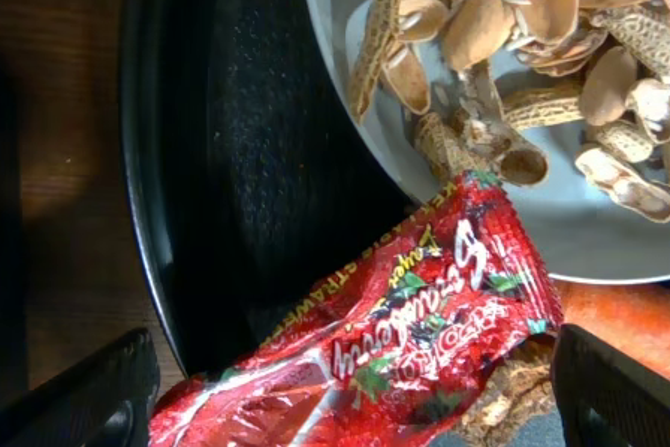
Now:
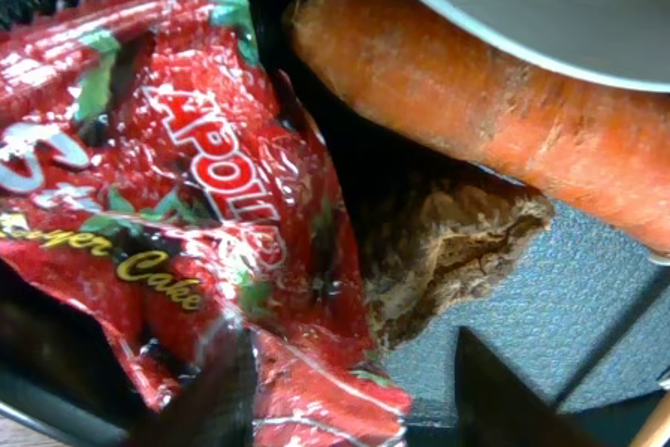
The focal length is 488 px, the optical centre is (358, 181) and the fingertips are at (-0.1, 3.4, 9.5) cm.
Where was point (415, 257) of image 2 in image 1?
[502, 383]
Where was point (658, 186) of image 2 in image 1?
[638, 335]
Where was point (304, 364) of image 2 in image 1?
out of view
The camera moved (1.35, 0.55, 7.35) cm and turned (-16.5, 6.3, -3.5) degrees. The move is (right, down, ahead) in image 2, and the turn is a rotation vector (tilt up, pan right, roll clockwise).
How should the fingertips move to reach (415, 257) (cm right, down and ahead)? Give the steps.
Same point in image 1: (502, 383)
Lens distortion: small, but there's too little parallax to triangulate reliably
Depth ≈ 8.2 cm
Right of the camera = (x - centre x) × depth / focal length = (415 - 358) × 8.2 / 488 = 1.0 cm
Down from the camera = (y - centre y) × depth / focal length = (257 - 181) × 8.2 / 488 = 1.3 cm
From the fingertips = (right, down, depth) - fingertips = (1.0, 1.3, 8.2) - (-0.1, 3.4, 9.5) = (1.1, -2.1, -1.3) cm
Between the fingers? no
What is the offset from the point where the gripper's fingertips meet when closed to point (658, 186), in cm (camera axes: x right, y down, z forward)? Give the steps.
Same point in image 1: (638, 335)
Lens distortion: small
Without the rotation = (638, 335) rotated by (16.5, -6.3, 3.5) degrees = (554, 199)
Parallax in x = 554 - 658 = -104 px
Pixels from centre = 554 - 358 = 196 px
Depth = (focal length × move right - pixels from centre × move ahead) / parallax = (488 × 1.35 - 196 × 7.35) / (-104) = (658.8 - 1440.6) / (-104) = -781.8 / (-104) = 7.5 cm
Right of the camera = (x - centre x) × depth / focal length = (658 - 358) × 7.5 / 488 = 4.6 cm
Down from the camera = (y - centre y) × depth / focal length = (186 - 181) × 7.5 / 488 = 0.1 cm
From the fingertips = (right, down, depth) - fingertips = (4.6, 0.1, 7.5) - (-0.1, 3.4, 9.5) = (4.7, -3.3, -2.0) cm
Between the fingers? no
